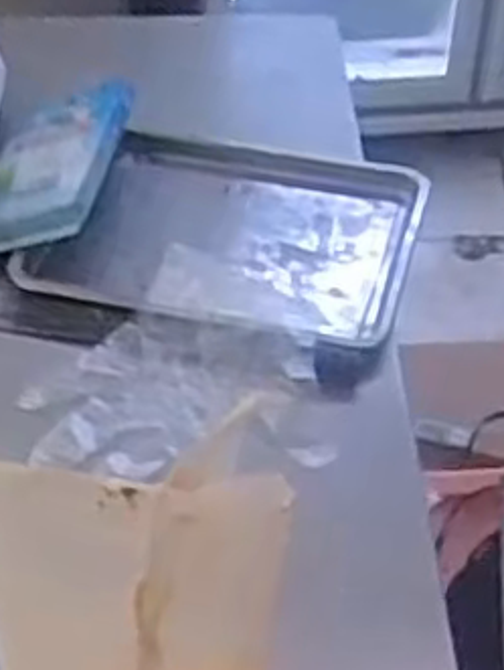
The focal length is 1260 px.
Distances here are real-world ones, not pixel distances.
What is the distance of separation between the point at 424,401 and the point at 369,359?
0.699 metres

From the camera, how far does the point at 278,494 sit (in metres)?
0.607

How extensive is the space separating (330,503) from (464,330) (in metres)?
1.423

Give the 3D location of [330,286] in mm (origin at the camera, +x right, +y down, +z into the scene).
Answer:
(67, -40, 1073)

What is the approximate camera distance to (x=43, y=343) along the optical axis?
100.3cm

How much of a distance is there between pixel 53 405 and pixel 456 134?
155.9 cm

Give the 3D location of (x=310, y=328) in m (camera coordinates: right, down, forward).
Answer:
(0.047, -0.004, 0.998)

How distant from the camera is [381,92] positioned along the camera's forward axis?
7.749 ft

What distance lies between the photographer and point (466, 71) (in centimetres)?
229.1

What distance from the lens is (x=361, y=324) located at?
1007mm

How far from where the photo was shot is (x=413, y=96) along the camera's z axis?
2363 millimetres

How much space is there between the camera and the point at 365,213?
3.695 ft

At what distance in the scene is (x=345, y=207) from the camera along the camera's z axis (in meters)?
1.129

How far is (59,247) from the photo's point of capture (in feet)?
3.423

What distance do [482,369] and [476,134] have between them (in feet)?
2.662

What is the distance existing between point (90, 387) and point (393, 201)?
1.105 feet

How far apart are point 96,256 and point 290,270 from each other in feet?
0.535

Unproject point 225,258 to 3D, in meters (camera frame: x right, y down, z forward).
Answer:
(-0.021, -0.062, 1.051)
